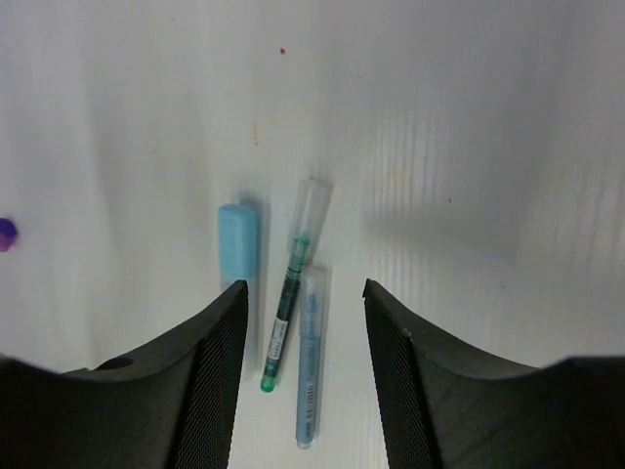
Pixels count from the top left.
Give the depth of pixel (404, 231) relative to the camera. 0.181 m.
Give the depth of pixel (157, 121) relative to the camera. 0.250 m.
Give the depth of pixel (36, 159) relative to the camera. 0.344 m.
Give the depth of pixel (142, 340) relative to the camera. 0.323 m.
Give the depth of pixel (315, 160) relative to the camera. 0.197 m.
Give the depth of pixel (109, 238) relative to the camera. 0.312 m.
